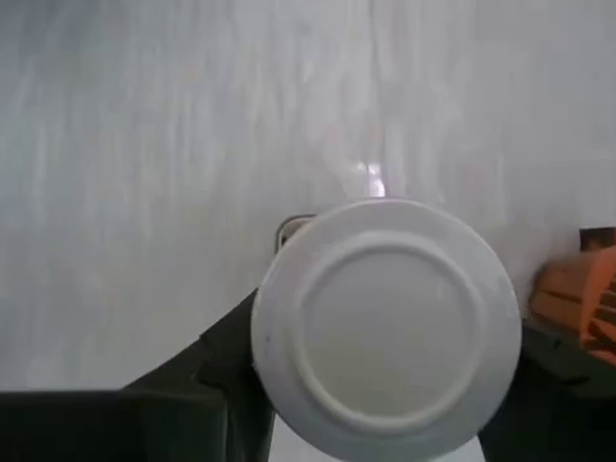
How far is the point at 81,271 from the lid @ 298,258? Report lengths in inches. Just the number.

5.5

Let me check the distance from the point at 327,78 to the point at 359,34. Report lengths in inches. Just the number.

0.9

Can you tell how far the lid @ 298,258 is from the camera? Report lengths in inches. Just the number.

2.8

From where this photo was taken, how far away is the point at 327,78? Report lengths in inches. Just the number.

6.9

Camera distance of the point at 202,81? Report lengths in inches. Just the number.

6.9

